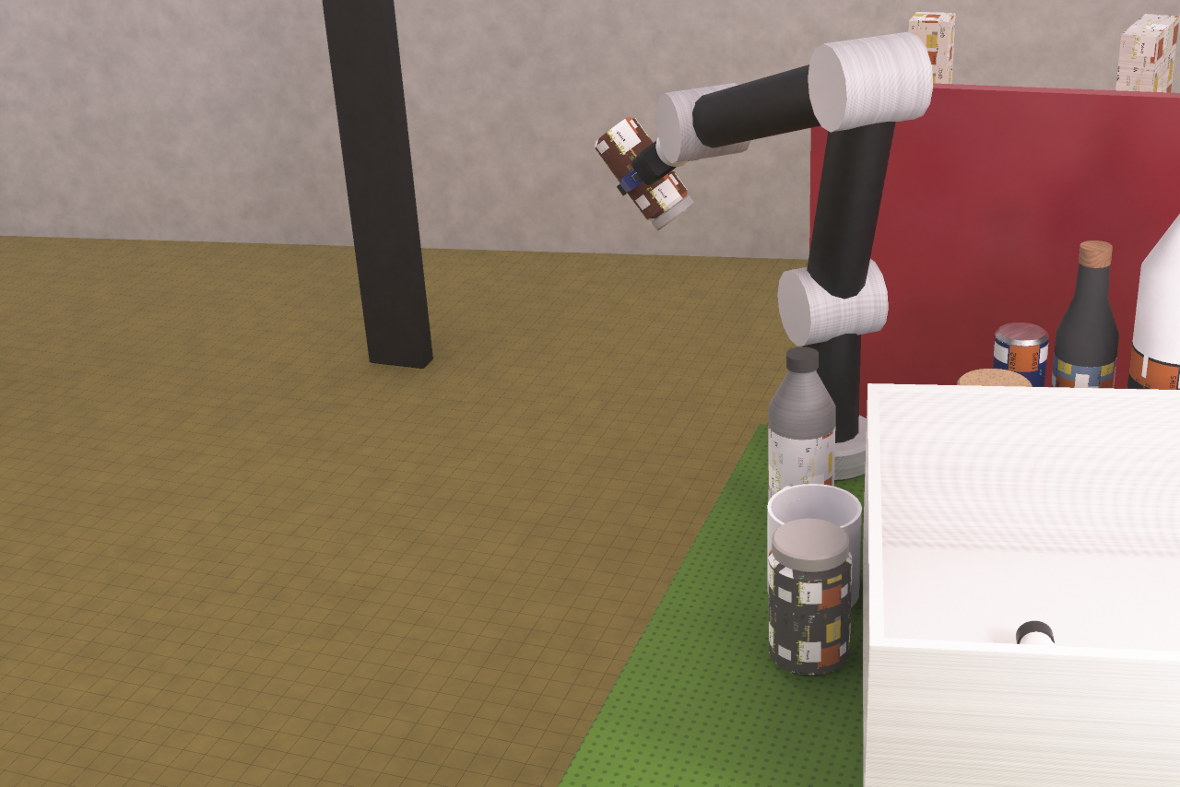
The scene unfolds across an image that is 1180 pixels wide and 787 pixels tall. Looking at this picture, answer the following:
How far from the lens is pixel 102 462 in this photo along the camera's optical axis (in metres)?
3.504

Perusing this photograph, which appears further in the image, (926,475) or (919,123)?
(919,123)

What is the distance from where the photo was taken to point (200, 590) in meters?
2.998

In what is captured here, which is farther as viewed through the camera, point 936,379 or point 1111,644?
point 936,379

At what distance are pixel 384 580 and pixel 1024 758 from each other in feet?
6.811

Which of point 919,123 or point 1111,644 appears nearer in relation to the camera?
point 1111,644

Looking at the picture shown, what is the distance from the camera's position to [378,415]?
3.643 m

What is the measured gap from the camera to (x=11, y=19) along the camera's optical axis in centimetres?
460.1

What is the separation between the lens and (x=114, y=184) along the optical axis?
188.18 inches

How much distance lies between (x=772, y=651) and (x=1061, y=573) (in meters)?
0.298

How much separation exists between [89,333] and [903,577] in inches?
128.92

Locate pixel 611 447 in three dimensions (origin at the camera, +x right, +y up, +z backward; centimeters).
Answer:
(4.9, -12.2, -343.5)

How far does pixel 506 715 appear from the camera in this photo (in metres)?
2.595

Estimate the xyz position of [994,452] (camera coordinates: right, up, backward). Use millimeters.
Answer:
(366, -53, -1375)

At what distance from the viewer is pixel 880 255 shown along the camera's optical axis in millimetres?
1858

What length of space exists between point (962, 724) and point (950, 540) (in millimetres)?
402

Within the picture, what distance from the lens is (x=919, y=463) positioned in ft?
4.567

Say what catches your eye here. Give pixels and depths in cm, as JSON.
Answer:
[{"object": "bottle", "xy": [801, 426], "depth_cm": 140.7}]
